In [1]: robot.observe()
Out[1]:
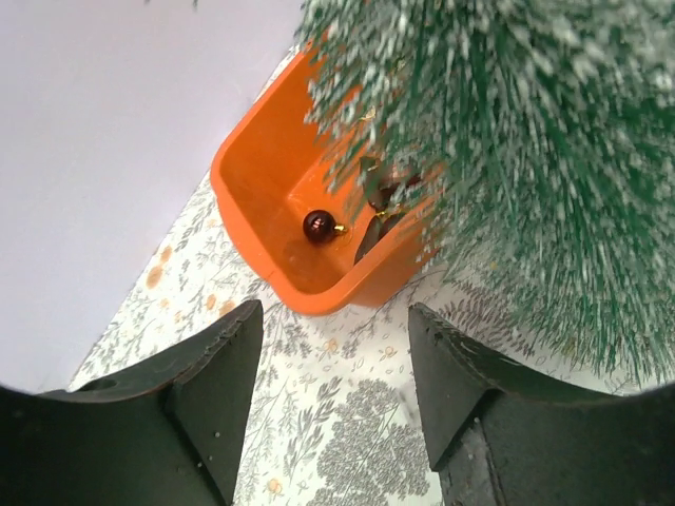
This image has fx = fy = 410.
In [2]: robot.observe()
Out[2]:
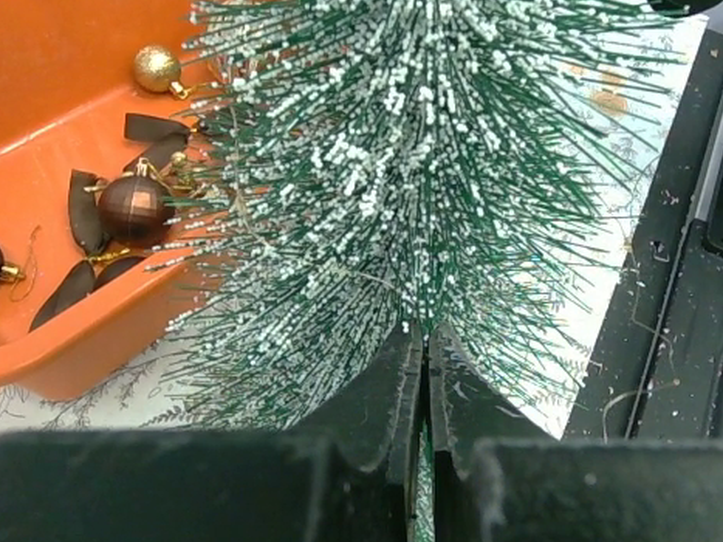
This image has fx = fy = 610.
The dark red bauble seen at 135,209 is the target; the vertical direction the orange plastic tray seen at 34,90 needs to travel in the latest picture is down.
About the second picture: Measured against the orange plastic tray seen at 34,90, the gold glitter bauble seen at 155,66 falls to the right in the image.
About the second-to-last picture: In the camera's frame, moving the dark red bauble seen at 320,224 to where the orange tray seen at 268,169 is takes 2.6 in to the left, 2.8 in up and 2.3 in forward.
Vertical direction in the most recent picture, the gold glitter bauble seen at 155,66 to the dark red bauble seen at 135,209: down.
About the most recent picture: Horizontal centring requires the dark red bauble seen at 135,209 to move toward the right.
